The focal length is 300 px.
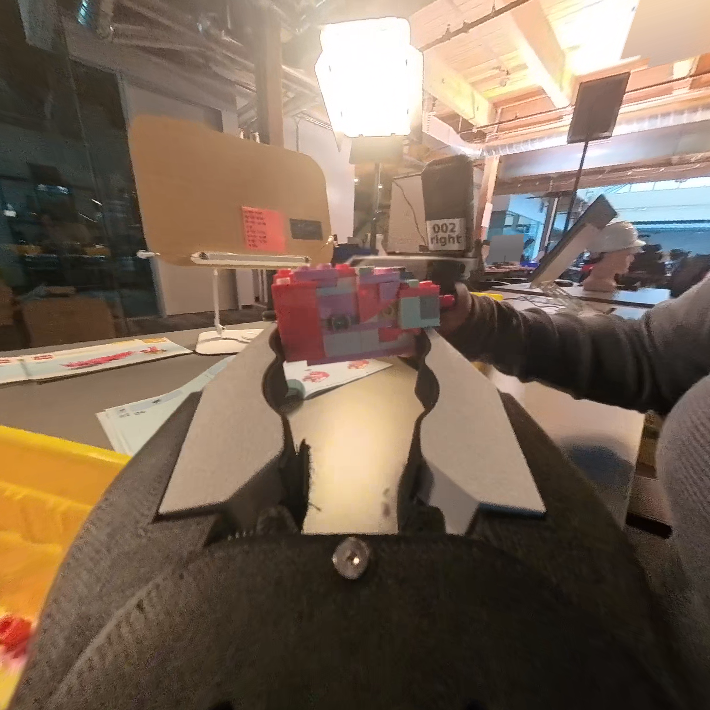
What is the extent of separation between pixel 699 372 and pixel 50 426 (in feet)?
2.07

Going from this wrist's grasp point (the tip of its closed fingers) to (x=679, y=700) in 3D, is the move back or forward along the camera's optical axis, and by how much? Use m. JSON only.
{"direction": "back", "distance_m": 0.112}

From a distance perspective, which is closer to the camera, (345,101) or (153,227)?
(153,227)

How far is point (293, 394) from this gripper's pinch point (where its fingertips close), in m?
0.26

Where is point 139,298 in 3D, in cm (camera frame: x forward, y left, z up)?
(363.3, 262.3, 69.2)

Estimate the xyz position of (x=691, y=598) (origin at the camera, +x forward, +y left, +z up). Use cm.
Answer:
(16.7, -18.9, -13.7)

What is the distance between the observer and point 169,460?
0.07 meters

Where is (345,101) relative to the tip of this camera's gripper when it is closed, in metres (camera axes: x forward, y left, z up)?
(0.674, 0.027, 0.689)

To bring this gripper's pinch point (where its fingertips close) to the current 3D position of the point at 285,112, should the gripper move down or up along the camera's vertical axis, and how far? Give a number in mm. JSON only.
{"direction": "up", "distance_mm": 2897}

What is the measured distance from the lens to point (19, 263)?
308.4cm

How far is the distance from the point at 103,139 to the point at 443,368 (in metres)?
4.64

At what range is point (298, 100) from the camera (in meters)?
3.35

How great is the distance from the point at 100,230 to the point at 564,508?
4620 millimetres

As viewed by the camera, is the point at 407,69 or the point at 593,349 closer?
the point at 593,349

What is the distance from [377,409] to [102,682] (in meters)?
0.34

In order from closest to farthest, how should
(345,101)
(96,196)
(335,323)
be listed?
(335,323) → (345,101) → (96,196)

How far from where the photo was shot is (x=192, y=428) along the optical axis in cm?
7.9

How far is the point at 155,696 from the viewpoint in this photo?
37 millimetres

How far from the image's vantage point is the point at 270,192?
577 millimetres

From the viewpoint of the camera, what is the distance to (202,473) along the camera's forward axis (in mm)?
68

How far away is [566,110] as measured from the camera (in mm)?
4515

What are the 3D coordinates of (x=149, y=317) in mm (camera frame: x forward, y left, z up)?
(3638, 2513, 454)

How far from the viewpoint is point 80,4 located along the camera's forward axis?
86.14 inches

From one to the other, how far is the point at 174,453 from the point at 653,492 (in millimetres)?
499

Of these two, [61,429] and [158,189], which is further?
[158,189]

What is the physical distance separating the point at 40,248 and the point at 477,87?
6284mm

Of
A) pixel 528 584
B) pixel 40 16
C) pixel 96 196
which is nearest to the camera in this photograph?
pixel 528 584
